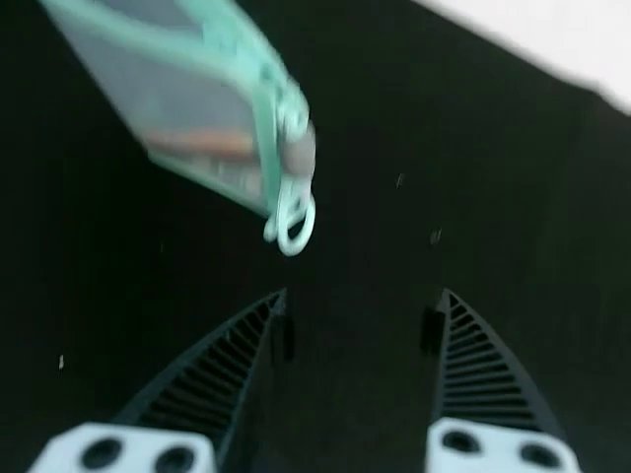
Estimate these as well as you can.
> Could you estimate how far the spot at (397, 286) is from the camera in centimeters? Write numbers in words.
thirty-six centimetres
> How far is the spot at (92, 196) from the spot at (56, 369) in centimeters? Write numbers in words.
thirteen centimetres
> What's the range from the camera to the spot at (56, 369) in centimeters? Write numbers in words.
thirty-one centimetres
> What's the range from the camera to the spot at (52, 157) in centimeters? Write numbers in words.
thirty-four centimetres
